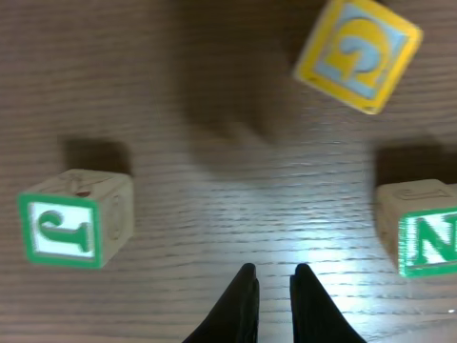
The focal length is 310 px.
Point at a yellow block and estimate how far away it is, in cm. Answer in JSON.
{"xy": [364, 41], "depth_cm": 9.7}
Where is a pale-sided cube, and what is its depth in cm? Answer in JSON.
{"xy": [74, 208], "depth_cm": 11.5}
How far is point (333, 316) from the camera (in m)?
0.06
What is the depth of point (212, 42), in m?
0.13
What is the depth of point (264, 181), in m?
0.14
